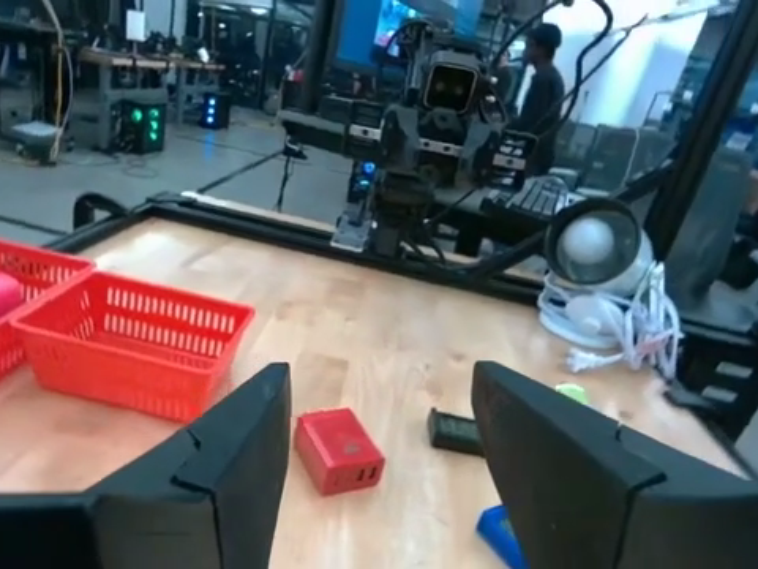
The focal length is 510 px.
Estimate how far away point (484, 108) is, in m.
0.495
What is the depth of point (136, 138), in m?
4.429
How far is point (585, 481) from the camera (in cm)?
6.7
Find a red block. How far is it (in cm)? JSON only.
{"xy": [340, 455], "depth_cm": 34.1}
